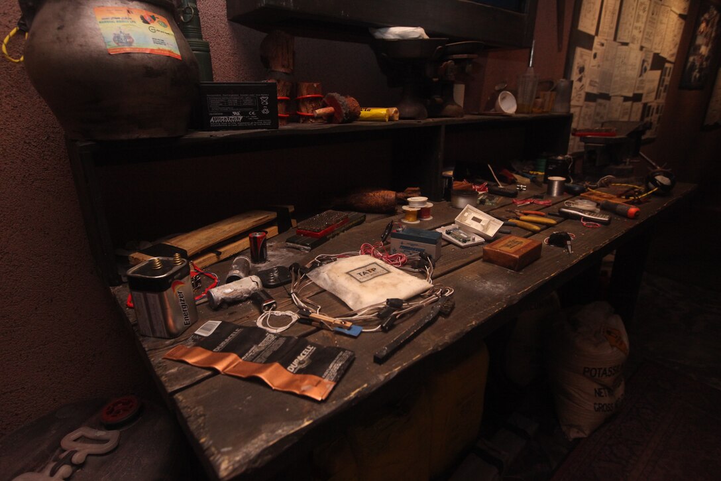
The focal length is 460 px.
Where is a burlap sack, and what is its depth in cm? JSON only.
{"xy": [588, 368], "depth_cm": 108.3}
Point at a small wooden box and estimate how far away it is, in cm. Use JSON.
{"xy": [512, 252], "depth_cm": 80.5}
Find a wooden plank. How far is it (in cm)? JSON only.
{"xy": [213, 233], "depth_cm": 87.2}
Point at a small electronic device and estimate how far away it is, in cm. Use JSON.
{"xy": [321, 239], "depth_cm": 91.7}
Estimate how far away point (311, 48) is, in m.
1.09
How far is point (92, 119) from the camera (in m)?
0.65
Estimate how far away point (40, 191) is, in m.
0.81
